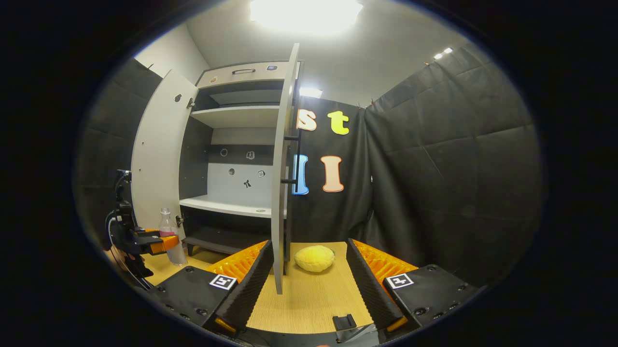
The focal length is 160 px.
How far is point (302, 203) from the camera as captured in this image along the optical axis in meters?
1.04

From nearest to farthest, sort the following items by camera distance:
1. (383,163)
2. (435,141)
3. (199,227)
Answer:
(435,141) → (199,227) → (383,163)

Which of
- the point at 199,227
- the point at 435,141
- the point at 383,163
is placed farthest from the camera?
the point at 383,163

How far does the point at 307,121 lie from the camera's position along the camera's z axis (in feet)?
3.62

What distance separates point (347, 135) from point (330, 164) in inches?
13.03

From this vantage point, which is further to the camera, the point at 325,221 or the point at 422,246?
the point at 325,221

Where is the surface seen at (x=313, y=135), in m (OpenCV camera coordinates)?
(0.030, -0.345, 1.099)

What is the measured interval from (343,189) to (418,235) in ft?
2.12

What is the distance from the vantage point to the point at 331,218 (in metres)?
1.07

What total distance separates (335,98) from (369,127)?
0.49m

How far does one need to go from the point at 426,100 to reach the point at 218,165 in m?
1.29

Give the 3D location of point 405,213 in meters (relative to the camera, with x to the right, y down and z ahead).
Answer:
(0.567, 0.248, 0.755)

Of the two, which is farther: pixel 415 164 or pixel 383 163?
pixel 383 163

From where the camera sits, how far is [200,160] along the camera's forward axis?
0.70 meters

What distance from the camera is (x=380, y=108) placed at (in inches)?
40.03

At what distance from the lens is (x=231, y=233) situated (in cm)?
66.9

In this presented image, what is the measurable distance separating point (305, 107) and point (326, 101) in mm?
215

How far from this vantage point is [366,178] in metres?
1.10

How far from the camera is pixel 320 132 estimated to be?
1.12m

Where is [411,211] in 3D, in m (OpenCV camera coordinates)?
(0.579, 0.226, 0.713)

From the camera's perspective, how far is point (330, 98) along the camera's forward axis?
1.30m

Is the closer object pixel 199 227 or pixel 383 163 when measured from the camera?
pixel 199 227

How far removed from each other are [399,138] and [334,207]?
700mm
